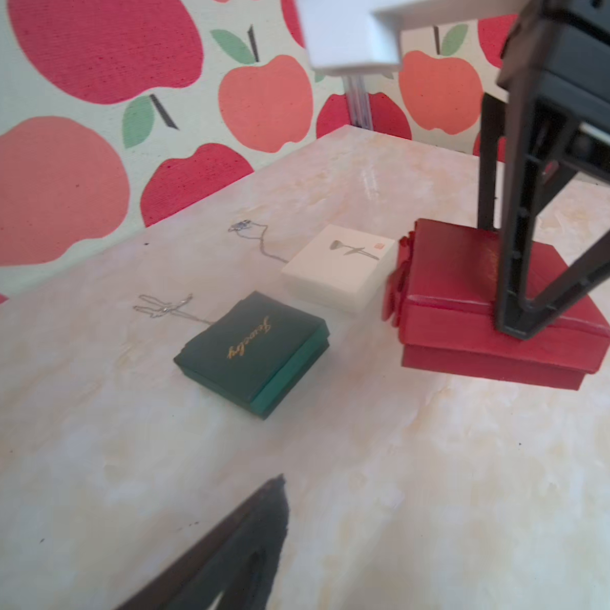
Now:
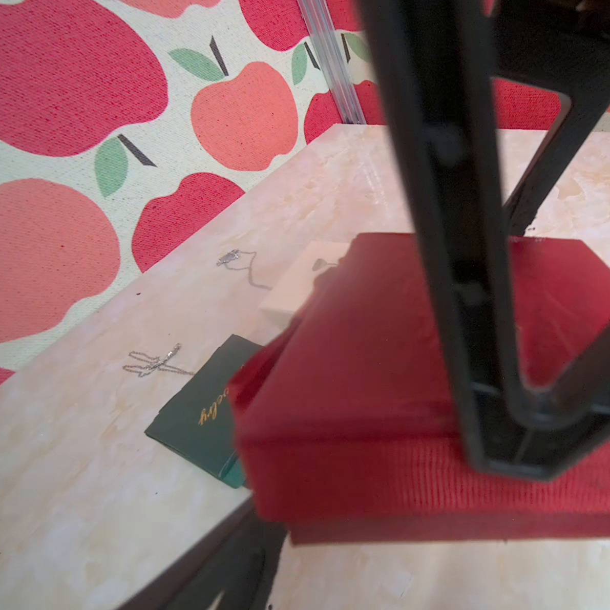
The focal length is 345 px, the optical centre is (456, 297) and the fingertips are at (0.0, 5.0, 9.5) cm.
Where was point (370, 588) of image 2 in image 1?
[368, 500]
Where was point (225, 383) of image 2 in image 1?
[252, 327]
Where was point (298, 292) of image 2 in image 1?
[318, 265]
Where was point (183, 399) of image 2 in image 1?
[209, 337]
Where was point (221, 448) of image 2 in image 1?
[247, 381]
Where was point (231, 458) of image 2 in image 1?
[259, 387]
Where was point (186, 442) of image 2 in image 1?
[213, 372]
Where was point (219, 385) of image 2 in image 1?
[247, 329]
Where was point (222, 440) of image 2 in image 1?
[248, 374]
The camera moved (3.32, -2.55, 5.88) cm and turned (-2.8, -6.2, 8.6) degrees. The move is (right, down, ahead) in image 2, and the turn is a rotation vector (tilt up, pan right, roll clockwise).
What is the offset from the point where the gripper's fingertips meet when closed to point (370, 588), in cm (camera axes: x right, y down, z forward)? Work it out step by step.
In image 1: (368, 500)
Lens distortion: small
Without the rotation = (368, 500) rotated by (2.8, 6.2, -8.6) degrees = (437, 482)
Parallax in y = 482 - 588 = -106 px
Pixels from centre = 482 - 297 = 185 px
Depth = (focal length * move down - pixels from centre * move ahead) / parallax = (345 * (-2.55) - 185 * 5.88) / (-106) = (-879.75 - 1087.8) / (-106) = -1967.55 / (-106) = 18.6 cm
Right of the camera ~ -4.7 cm
Down from the camera ~ 14.8 cm
From the fingertips = (right, down, depth) - fingertips = (-4.7, 14.8, 18.6) - (0.0, 5.0, 9.5) = (-4.7, 9.8, 9.1) cm
Between the fingers? no
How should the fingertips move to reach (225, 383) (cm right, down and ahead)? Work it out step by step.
In image 1: (252, 327)
Lens distortion: small
Without the rotation = (252, 327) rotated by (2.8, 6.2, -8.6) degrees = (305, 335)
Parallax in x = 305 - 225 = 80 px
Pixels from centre = 305 - 456 = -151 px
Depth = (focal length * move right - pixels from centre * move ahead) / parallax = (345 * 3.32 - (-151) * 5.88) / 80 = (1145.4 - (-887.88)) / 80 = 2033.28 / 80 = 25.4 cm
Right of the camera ~ -17.0 cm
Down from the camera ~ 6.0 cm
From the fingertips = (right, down, depth) - fingertips = (-17.0, 6.0, 25.4) - (0.0, 5.0, 9.5) = (-17.0, 1.0, 15.9) cm
Between the fingers? no
